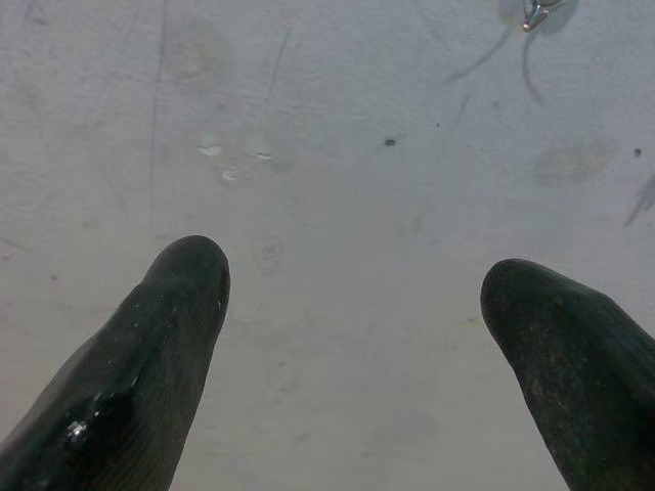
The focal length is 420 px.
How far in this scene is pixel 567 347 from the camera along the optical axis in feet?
0.240

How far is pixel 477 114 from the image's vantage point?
34.3 cm

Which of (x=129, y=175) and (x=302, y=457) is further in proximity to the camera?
(x=302, y=457)

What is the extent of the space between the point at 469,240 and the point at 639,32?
21.1cm

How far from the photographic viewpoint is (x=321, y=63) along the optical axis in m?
0.309

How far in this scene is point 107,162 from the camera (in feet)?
1.065

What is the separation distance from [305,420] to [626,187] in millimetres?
426

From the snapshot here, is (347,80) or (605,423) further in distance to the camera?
(347,80)

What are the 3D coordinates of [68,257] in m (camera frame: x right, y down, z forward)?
(-0.230, 0.009, 0.361)

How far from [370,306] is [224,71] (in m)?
0.256

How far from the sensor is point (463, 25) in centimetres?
30.8

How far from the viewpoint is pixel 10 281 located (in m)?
0.366

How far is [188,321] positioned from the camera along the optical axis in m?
0.075

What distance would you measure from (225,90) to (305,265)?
167 millimetres

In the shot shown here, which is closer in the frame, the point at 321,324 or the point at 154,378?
the point at 154,378

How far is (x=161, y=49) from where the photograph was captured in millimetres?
292

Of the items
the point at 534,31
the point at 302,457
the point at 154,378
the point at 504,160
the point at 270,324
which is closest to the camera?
the point at 154,378

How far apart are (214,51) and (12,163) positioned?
0.179 metres

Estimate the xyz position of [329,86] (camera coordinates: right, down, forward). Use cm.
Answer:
(-0.2, -12.3, 31.8)

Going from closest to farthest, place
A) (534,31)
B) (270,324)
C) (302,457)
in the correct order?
(534,31) → (270,324) → (302,457)

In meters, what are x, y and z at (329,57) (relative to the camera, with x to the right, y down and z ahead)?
(-0.002, -0.140, 0.307)

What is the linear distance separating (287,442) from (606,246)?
428mm

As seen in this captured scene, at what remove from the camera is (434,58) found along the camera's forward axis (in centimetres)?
31.7
